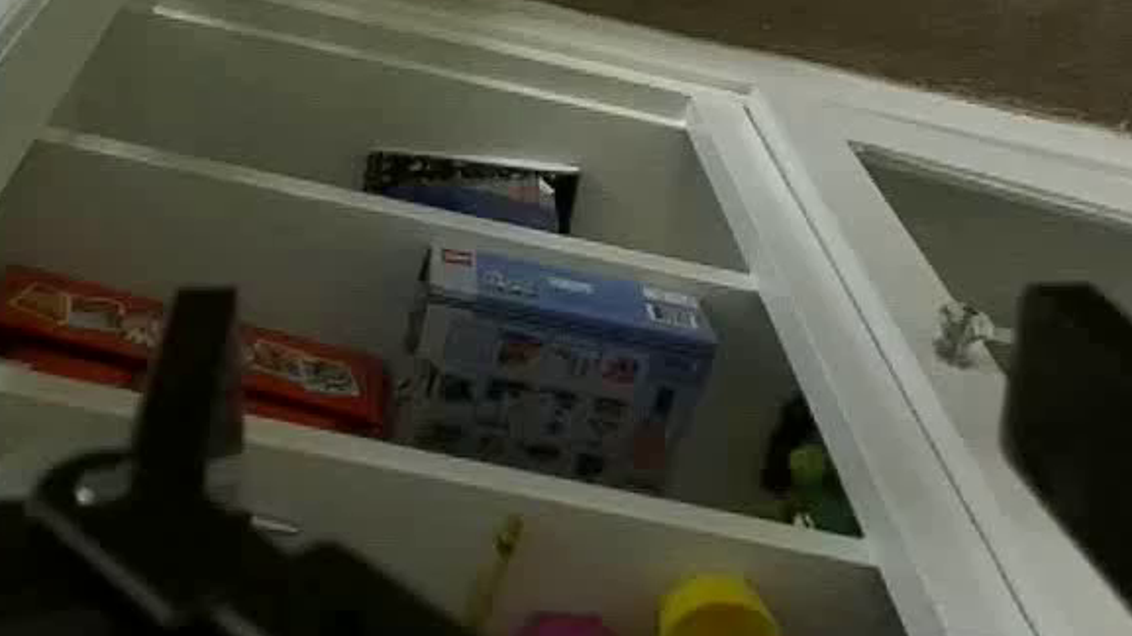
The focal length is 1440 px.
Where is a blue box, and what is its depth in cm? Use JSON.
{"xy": [556, 377], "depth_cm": 96.7}
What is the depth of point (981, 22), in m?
1.346
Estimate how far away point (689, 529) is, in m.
0.722
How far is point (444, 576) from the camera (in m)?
0.738
